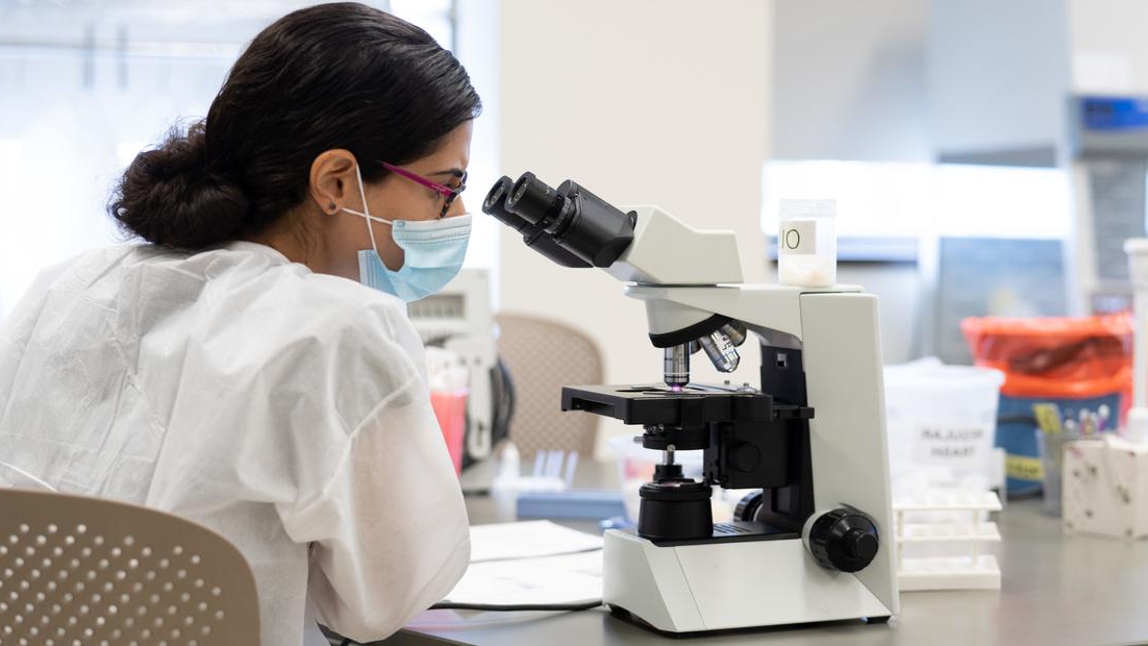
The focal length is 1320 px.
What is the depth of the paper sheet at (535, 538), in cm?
163.5
